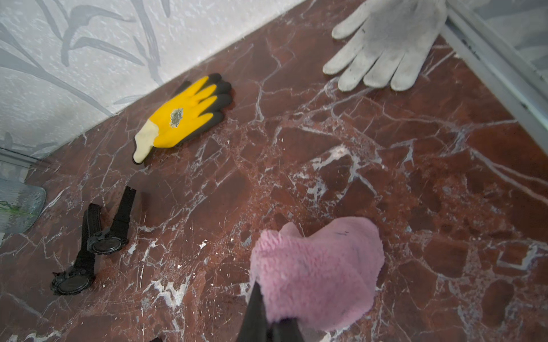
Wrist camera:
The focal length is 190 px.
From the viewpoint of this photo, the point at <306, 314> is 7 centimetres away.
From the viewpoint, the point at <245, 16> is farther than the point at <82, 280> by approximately 9 centimetres.
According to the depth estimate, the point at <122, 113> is 53 centimetres from the camera.
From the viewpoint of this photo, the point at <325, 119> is 29 centimetres away.
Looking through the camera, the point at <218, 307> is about 26 centimetres away.
